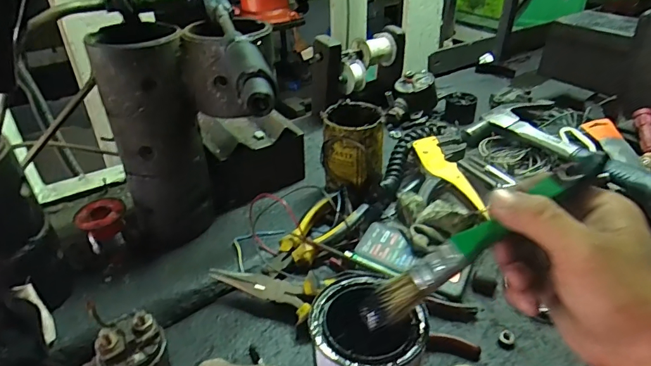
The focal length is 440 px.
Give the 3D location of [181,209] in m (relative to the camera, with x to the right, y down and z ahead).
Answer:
(-0.164, 0.030, 0.499)

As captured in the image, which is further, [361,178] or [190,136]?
[361,178]

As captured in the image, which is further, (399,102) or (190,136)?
(399,102)

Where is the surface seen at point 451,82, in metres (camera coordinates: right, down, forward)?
(0.272, -0.216, 0.944)

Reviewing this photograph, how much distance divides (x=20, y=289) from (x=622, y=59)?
82.0cm

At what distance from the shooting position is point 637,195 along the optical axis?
20.99 inches

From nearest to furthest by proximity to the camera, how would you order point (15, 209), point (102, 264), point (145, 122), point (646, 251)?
point (646, 251)
point (15, 209)
point (145, 122)
point (102, 264)

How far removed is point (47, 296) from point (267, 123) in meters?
0.32

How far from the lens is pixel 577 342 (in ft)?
0.86

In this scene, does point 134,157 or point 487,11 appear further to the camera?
point 487,11

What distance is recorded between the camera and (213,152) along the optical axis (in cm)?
54.2

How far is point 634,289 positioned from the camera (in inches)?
8.89

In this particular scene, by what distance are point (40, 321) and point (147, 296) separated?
9.3 centimetres

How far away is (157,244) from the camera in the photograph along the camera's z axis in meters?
0.50

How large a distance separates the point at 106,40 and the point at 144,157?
12.3cm

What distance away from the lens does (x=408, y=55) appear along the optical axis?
3.400 feet

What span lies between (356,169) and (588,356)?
12.66 inches

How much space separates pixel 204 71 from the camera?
1.399 ft

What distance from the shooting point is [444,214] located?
468 mm

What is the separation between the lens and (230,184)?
55.6 centimetres

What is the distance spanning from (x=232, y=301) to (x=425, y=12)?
82.5 cm

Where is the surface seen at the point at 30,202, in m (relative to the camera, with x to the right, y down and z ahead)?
(-0.260, 0.018, 0.386)

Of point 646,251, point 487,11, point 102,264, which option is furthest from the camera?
point 487,11
